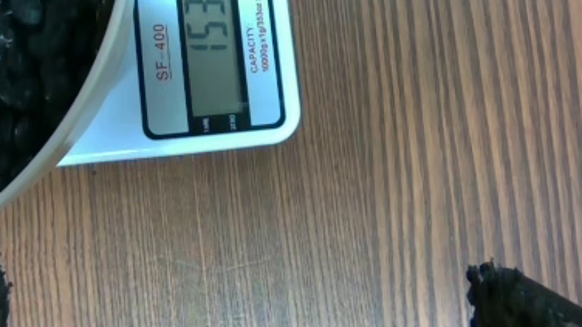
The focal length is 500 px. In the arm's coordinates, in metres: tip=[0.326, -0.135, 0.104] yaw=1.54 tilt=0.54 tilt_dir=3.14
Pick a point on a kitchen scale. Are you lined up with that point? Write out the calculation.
Kitchen scale: pixel (205, 93)
Where the gripper would land: (254, 211)
Gap right in the picture ≈ -0.020 m
Gap up in the picture ≈ 0.048 m
Picture right, in the arm's axes = (cos(yaw), sin(yaw)) = (cos(1.54), sin(1.54)) = (0.031, 1.000)
Picture up, in the arm's axes = (-sin(yaw), cos(yaw)) = (-1.000, 0.031)
Move = gap right × picture right + gap up × picture up = -0.020 × (0.031, 1.000) + 0.048 × (-1.000, 0.031) = (-0.049, -0.019) m
New position = tip + move = (0.326, -0.135) + (-0.049, -0.019) = (0.277, -0.154) m
Distance to move = √((-0.049)² + (-0.019)²) = 0.053 m
Lined up (within 0.02 m)? 0.053 ≥ 0.02, so no
